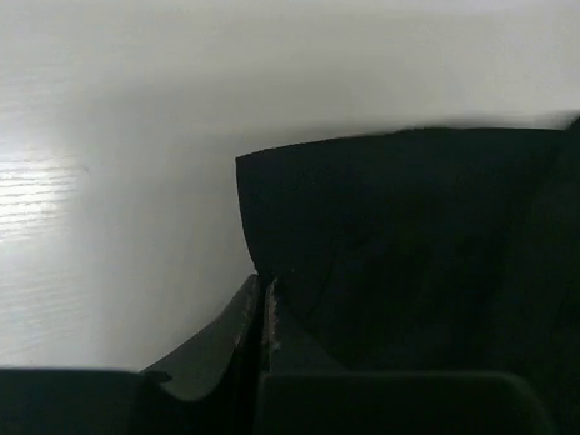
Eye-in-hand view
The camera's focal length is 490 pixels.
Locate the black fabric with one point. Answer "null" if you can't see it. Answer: x=421, y=236
